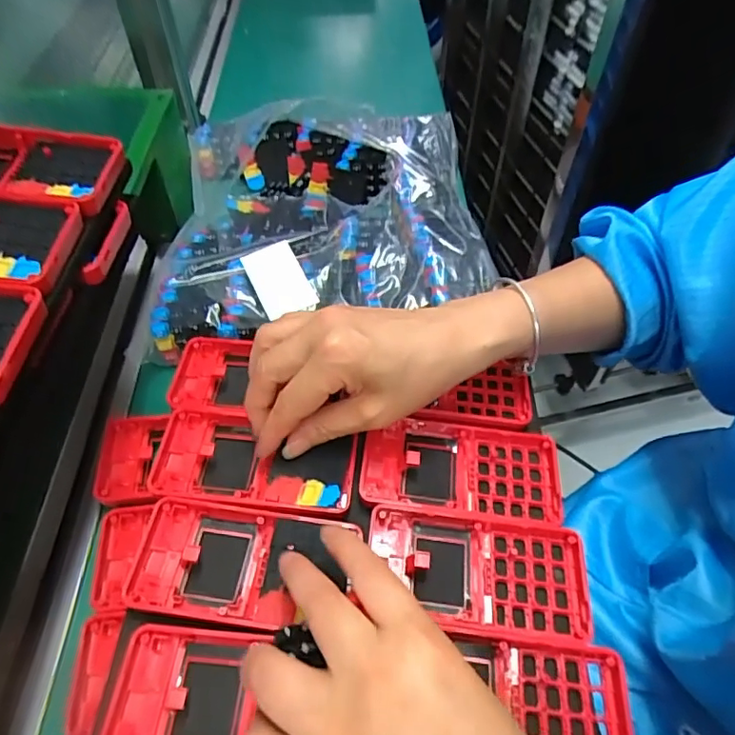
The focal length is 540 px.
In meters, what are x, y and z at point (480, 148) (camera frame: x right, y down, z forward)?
(0.205, -0.398, 0.980)

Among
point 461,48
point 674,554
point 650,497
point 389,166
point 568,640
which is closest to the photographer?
point 568,640

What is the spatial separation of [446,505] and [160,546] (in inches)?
6.71

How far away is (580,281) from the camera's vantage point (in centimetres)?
36.3

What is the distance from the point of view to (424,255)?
1.512 ft

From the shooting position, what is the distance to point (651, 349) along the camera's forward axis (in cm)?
40.9

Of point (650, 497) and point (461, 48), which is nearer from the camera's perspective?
point (650, 497)

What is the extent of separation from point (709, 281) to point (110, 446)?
1.360 feet

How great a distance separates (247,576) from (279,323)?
0.484 feet

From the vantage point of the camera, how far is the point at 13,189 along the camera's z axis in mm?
292

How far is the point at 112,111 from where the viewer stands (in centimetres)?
49.6

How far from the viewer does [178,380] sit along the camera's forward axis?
1.264 ft

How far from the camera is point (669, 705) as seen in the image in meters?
0.32

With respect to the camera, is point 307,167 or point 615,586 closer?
point 615,586

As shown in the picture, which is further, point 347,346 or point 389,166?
point 389,166

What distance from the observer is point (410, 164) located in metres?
0.54

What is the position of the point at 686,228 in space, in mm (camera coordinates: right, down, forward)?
(203, -89, 343)

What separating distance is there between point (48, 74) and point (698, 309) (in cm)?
114.3

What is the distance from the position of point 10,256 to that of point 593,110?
59.9cm

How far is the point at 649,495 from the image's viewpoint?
0.42m

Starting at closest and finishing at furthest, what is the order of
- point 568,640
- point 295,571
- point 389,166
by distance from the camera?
point 295,571, point 568,640, point 389,166

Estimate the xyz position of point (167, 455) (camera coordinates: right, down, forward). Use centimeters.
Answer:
(-12.8, 5.6, 34.6)

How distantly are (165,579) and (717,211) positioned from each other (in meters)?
0.40
